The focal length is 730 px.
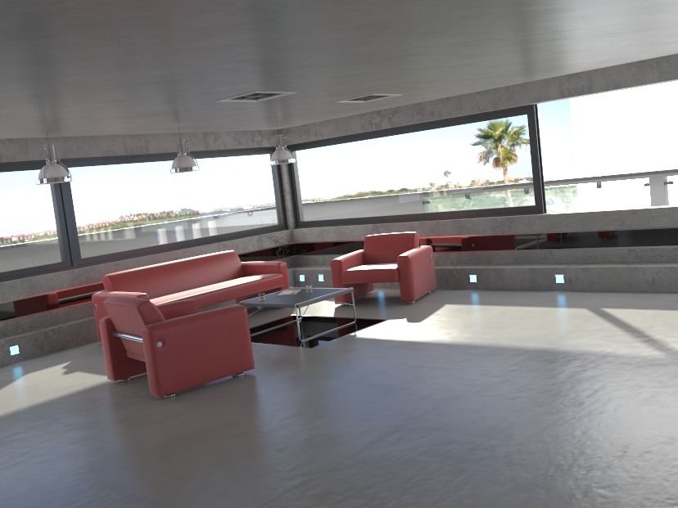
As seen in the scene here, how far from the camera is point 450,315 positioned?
8689 millimetres

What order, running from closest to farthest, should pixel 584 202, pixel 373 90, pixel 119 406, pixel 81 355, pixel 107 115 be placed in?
pixel 119 406
pixel 107 115
pixel 373 90
pixel 81 355
pixel 584 202

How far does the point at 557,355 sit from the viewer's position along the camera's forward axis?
645cm

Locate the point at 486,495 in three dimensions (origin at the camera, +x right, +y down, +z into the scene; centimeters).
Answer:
(79, 129, 390)

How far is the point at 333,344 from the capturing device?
783cm

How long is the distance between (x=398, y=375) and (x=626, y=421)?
2123mm

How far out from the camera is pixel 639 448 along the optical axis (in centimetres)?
429

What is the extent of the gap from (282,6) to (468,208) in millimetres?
7581

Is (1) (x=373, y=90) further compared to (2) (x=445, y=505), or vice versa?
(1) (x=373, y=90)

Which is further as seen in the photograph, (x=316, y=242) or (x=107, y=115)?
(x=316, y=242)

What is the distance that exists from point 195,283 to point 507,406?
5.93 m

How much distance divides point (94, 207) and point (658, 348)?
7.43 m

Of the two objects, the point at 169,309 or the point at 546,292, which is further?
the point at 546,292

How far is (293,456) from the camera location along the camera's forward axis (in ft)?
15.6

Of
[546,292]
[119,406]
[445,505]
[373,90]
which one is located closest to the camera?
[445,505]

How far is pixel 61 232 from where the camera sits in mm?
9706

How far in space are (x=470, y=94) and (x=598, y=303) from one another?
3597 millimetres

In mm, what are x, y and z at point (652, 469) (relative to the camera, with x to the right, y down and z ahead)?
(1704, 1172, 4005)

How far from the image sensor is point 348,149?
477 inches

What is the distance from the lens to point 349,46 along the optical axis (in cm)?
490

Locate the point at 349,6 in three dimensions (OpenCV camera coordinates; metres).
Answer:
(0.05, -1.29, 3.77)

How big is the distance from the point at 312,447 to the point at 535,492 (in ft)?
5.18

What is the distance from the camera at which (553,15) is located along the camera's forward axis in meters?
4.67
